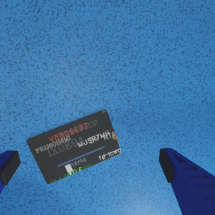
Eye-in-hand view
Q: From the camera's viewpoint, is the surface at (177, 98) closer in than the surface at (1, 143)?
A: nope
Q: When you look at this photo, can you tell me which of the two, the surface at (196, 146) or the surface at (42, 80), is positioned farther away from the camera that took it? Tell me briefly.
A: It's the surface at (196, 146).
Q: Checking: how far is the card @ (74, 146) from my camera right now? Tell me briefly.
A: That's 0.190 meters.
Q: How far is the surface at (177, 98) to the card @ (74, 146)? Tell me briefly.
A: 0.125 meters
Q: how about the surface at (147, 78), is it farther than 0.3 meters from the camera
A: nope
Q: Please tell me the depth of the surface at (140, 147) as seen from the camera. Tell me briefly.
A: Looks like 0.206 meters.
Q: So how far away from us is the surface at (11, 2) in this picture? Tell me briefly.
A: The camera is 0.157 meters from the surface at (11, 2).
